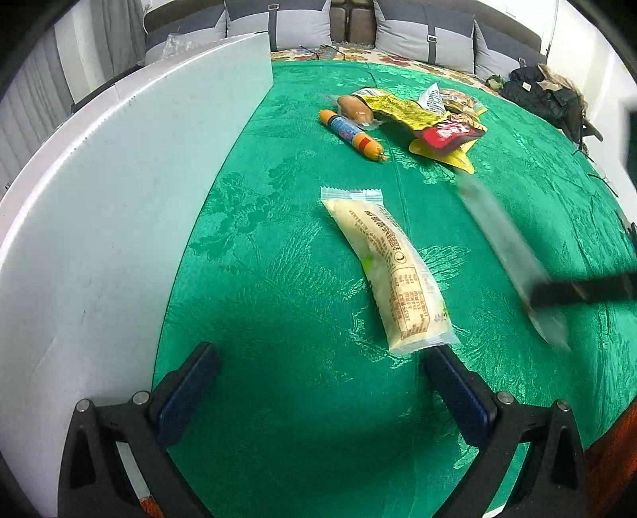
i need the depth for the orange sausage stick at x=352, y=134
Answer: 19.0 cm.
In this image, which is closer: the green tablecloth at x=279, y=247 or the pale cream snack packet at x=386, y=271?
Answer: The pale cream snack packet.
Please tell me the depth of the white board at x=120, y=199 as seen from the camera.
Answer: 7.7 cm.
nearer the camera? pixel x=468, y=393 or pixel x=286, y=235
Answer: Pixel x=468, y=393.
